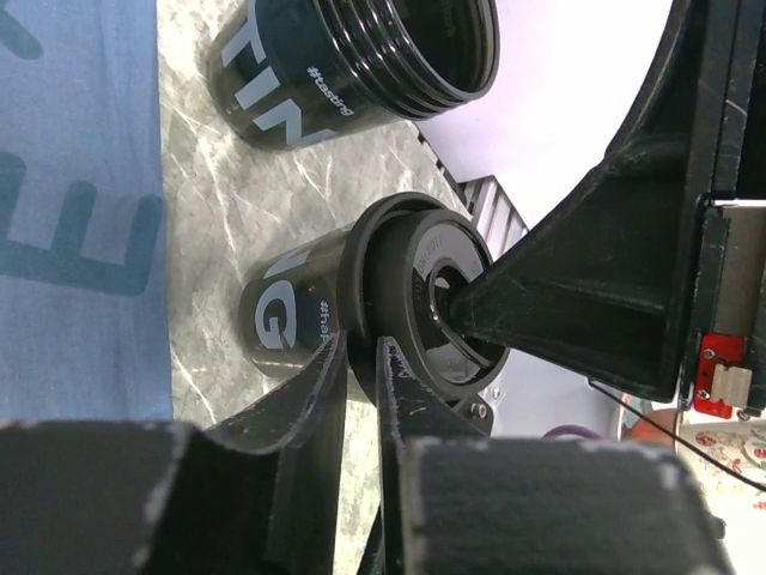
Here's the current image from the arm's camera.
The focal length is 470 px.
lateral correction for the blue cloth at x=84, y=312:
left
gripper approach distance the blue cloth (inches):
0.9
